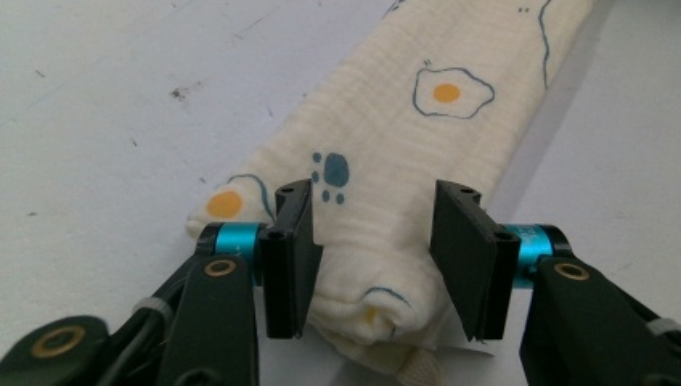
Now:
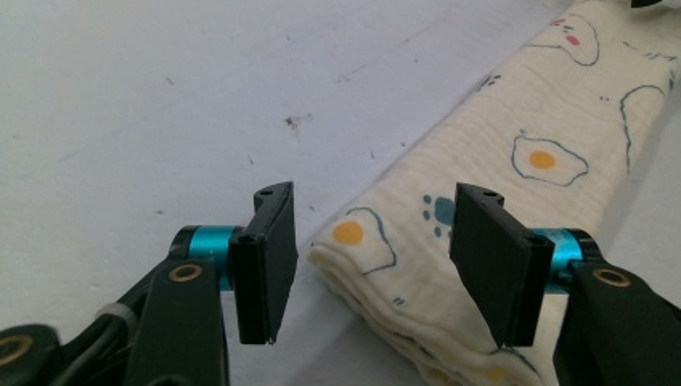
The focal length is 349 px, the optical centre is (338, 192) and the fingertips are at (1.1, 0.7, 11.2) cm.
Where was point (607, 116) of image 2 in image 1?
[524, 29]
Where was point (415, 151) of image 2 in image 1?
[306, 100]
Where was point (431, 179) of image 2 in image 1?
[322, 132]
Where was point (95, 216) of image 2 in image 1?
out of view
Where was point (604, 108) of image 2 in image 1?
[522, 21]
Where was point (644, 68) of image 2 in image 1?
out of view
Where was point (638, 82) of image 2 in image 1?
out of view
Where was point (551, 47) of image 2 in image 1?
out of view
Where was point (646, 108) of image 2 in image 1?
[569, 12]
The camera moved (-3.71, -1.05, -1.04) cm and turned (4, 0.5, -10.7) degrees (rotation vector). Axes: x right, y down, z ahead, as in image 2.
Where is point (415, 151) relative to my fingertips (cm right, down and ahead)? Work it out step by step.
Same point in image 1: (306, 100)
Lens distortion: small
With the camera's turn undone = (306, 100) rotated by (-4, -0.5, 10.7) degrees = (319, 121)
Disparity in x = 319 − 415 = -96 px
Pixels from centre = 319 − 338 = -19 px
Depth = (focal length × move right − pixels from centre × move ahead) ÷ disparity = (349 × (-3.71) − (-19) × (-1.04)) ÷ (-96) = (-1294.79 − 19.76) ÷ (-96) = -1314.55 ÷ (-96) = 13.7 cm
Right of the camera = (x − centre x) × depth ÷ focal length = (415 − 338) × 13.7 ÷ 349 = 3.0 cm
Down from the camera = (y − centre y) × depth ÷ focal length = (151 − 192) × 13.7 ÷ 349 = -1.6 cm
From the fingertips = (right, down, depth) − fingertips = (3.0, -1.6, 13.7) − (1.1, 0.7, 11.2) = (1.9, -2.3, 2.5) cm
Between the fingers? no
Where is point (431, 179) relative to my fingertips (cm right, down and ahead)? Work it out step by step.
Same point in image 1: (322, 132)
Lens distortion: small
With the camera's turn undone = (322, 132) rotated by (-4, -0.5, 10.7) degrees = (328, 154)
Disparity in x = 328 − 431 = -103 px
Pixels from centre = 328 − 338 = -10 px
Depth = (focal length × move right − pixels from centre × move ahead) ÷ disparity = (349 × (-3.71) − (-10) × (-1.04)) ÷ (-103) = (-1294.79 − 10.4) ÷ (-103) = -1305.19 ÷ (-103) = 12.7 cm
Right of the camera = (x − centre x) × depth ÷ focal length = (431 − 338) × 12.7 ÷ 349 = 3.4 cm
Down from the camera = (y − centre y) × depth ÷ focal length = (179 − 192) × 12.7 ÷ 349 = -0.5 cm
From the fingertips = (right, down, depth) − fingertips = (3.4, -0.5, 12.7) − (1.1, 0.7, 11.2) = (2.3, -1.2, 1.5) cm
Between the fingers? no
